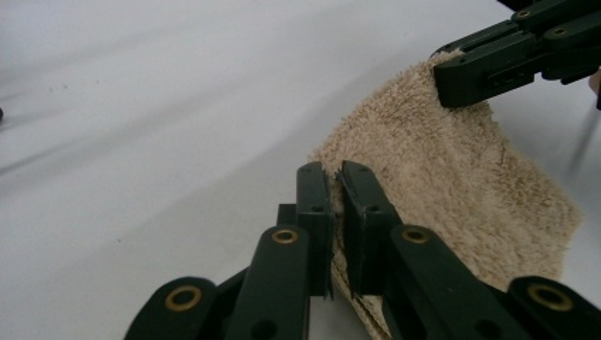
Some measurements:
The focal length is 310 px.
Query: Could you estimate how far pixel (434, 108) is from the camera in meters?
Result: around 0.151 meters
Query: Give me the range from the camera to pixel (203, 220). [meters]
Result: around 0.137 meters
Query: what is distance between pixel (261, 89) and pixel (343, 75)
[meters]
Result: around 0.062 meters
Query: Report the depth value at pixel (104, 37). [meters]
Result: around 0.183 meters
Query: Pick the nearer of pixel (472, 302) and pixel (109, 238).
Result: pixel (472, 302)
